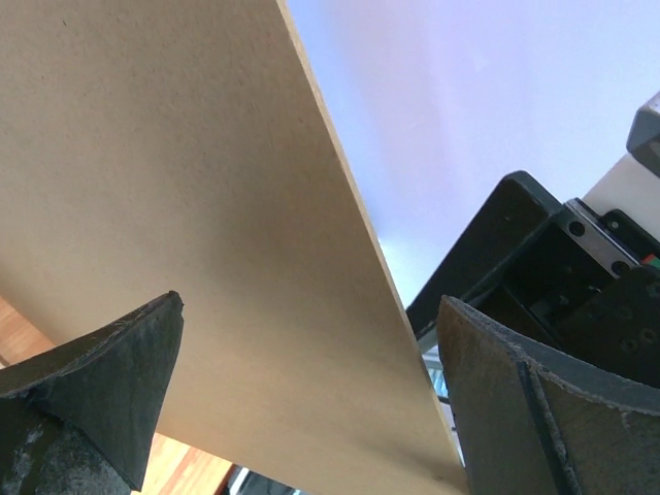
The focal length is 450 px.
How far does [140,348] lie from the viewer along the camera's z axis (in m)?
0.110

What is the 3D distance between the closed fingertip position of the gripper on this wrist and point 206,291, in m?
0.042

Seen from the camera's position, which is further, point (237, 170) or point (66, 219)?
point (66, 219)

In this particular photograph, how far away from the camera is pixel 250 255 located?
0.456ft

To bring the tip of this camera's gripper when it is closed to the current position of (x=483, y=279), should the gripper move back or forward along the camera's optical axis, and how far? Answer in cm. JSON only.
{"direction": "forward", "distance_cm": 2.5}

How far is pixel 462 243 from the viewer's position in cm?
17.8

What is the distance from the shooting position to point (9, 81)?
5.18 inches

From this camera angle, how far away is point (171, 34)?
0.097 meters

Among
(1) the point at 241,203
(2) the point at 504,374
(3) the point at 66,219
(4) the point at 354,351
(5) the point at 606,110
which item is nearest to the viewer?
(2) the point at 504,374

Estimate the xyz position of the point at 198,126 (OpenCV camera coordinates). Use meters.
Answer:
(-0.034, -0.031, 0.112)

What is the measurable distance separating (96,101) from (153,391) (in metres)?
0.082

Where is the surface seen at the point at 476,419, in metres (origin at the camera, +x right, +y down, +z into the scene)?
(0.037, 0.044, 0.114)

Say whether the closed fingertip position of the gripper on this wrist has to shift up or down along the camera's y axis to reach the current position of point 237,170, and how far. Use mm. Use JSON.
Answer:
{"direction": "up", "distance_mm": 39}

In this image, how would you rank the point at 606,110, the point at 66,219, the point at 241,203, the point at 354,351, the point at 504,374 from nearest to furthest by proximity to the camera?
the point at 504,374 → the point at 241,203 → the point at 354,351 → the point at 66,219 → the point at 606,110

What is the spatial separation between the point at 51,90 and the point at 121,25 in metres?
0.041

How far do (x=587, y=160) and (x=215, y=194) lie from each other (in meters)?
0.561

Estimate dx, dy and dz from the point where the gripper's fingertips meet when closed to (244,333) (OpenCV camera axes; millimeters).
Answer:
(-26, 15, 27)

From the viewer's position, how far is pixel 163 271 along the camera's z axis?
17.0cm

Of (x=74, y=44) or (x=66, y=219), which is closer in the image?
(x=74, y=44)

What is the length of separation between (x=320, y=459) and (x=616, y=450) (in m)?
0.210

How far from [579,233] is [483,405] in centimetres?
8.9

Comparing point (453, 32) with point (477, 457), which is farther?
point (453, 32)

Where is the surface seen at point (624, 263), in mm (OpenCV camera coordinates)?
(102, 6, 158)

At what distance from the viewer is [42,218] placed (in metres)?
0.183

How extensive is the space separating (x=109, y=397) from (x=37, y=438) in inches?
0.99

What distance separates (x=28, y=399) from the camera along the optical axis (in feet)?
0.216

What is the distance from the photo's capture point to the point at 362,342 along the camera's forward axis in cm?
14.6
